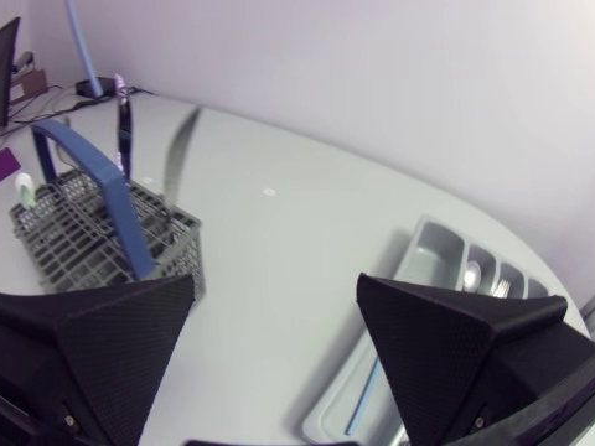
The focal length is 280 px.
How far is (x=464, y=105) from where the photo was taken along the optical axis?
496mm

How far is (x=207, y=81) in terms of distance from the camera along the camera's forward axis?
2.455 feet

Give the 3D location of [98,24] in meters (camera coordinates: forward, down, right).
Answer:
(0.785, -0.891, -0.882)

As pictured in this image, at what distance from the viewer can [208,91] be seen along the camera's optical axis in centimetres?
76.6

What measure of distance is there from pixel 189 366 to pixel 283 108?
2.103ft

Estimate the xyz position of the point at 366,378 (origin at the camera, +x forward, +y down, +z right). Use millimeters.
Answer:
(269, 171, 77)

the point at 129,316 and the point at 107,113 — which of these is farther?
the point at 107,113

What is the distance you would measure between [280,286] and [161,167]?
35.4cm

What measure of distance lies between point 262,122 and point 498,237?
26.60 inches

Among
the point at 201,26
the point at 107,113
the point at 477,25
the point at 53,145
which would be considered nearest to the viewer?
the point at 477,25

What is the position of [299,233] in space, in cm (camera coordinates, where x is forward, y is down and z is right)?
(43.2, 1.6, 0.3)

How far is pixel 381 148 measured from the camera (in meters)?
0.645

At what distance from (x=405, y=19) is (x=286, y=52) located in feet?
0.993

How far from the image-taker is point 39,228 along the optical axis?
0.645ft

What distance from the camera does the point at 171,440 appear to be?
0.187 m

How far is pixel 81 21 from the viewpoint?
817 mm

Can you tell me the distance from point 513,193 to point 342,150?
1.500 feet

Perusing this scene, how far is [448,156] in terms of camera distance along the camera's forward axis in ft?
1.891

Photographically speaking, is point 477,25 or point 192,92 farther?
point 192,92

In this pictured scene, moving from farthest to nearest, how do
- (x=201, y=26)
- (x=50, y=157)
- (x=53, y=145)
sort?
(x=201, y=26)
(x=53, y=145)
(x=50, y=157)

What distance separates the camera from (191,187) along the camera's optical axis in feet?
1.570

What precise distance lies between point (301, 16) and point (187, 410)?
0.748 metres

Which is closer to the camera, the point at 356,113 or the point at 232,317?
the point at 232,317
